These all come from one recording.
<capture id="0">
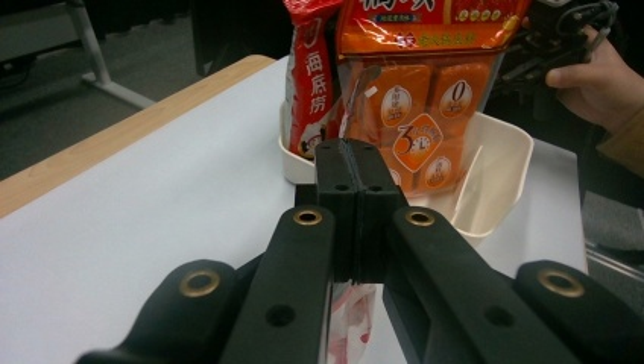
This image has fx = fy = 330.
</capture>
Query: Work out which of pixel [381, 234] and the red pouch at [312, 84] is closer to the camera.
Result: pixel [381, 234]
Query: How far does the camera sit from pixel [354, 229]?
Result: 92 millimeters
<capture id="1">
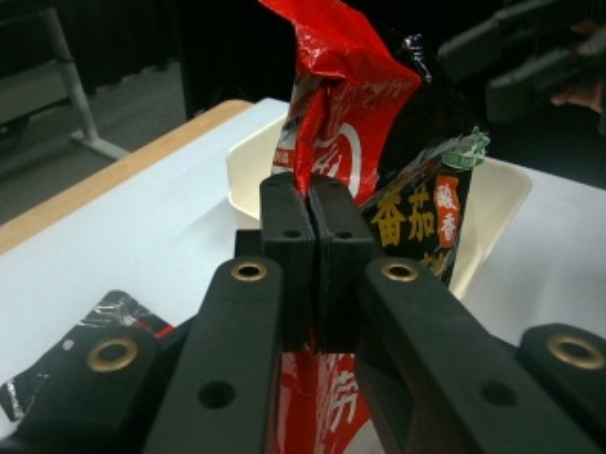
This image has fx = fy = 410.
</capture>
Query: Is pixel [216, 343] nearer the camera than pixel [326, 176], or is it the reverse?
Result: pixel [216, 343]
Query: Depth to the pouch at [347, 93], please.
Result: 116 millimeters
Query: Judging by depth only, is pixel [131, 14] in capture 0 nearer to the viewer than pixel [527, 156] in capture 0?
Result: no
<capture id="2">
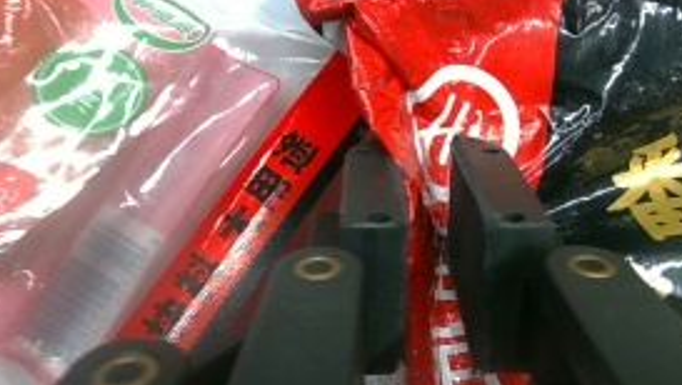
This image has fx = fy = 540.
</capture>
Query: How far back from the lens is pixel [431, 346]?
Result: 86 millimeters
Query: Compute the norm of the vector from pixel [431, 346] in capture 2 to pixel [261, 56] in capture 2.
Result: 69 millimeters
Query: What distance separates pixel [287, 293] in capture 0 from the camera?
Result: 57 millimeters
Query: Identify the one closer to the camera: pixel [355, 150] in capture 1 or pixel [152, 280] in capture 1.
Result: pixel [355, 150] in capture 1
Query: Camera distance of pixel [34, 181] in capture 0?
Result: 356 millimeters
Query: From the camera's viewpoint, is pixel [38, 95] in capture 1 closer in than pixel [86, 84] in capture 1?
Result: yes
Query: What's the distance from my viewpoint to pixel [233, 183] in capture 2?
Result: 105 millimeters
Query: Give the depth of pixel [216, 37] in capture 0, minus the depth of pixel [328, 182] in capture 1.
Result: 1333 millimeters
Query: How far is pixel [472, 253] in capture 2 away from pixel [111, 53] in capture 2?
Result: 73 millimeters
